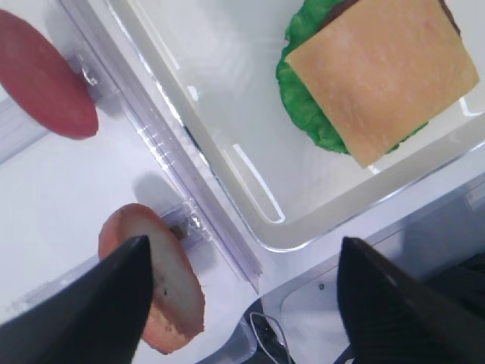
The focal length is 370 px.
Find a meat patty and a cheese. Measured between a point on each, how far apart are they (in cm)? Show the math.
Meat patty: pixel (332, 14), depth ≈ 22.4 cm
Cheese: pixel (389, 64), depth ≈ 22.0 cm
Gap in the image plane ≈ 4.5 cm
Depth gap = 22.4 - 22.0 = 0.4 cm
Total distance = √(gap in the image plane² + depth gap²) = √(4.5² + 0.4²) = 4.5 cm
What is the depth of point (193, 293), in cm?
24.3
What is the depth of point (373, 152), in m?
0.231
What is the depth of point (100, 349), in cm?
8.2
